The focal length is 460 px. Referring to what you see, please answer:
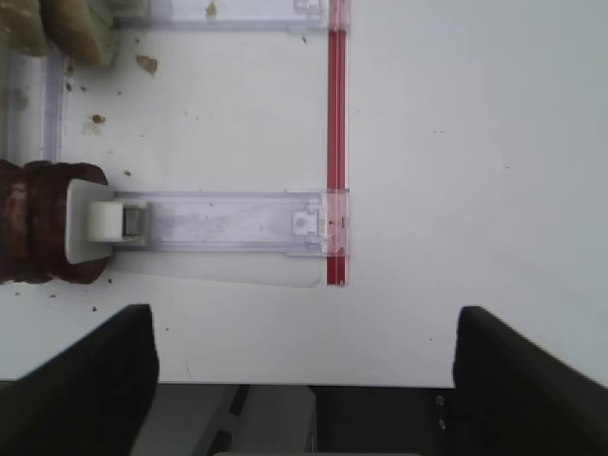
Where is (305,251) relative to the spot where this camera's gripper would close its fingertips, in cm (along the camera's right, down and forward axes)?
(0.0, -1.2, 14.3)

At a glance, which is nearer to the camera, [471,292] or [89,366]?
[89,366]

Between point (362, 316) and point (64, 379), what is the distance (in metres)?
0.197

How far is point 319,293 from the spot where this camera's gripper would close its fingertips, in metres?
0.144

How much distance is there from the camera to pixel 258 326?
0.263 m

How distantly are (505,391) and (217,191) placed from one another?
0.660 ft

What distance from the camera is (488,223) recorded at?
263mm

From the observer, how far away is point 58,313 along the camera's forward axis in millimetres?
265

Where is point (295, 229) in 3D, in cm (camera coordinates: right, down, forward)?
(-0.6, 0.9, 26.3)

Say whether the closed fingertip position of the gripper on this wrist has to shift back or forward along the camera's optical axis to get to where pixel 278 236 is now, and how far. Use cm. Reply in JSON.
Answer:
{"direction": "forward", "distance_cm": 14.5}

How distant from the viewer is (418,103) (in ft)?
0.873

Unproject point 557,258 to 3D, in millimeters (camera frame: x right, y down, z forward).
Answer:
(140, 25, 262)

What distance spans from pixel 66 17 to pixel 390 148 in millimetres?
172

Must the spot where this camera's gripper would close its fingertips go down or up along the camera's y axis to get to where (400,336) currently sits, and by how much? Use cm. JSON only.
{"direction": "down", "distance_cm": 3.6}

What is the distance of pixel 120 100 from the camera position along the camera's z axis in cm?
26.9

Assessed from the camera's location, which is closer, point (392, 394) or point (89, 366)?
point (89, 366)

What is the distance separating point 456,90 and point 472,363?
0.643 feet

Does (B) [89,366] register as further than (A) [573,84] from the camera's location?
No

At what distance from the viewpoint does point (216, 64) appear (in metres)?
0.269

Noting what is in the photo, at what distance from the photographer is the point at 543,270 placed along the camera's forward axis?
0.858ft

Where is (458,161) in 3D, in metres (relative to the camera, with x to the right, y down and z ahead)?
(0.086, -0.030, 0.264)

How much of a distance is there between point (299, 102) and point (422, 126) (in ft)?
0.235

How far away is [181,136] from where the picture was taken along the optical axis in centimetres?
26.7

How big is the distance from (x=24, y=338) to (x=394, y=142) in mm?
238

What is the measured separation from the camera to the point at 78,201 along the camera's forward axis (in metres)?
0.213
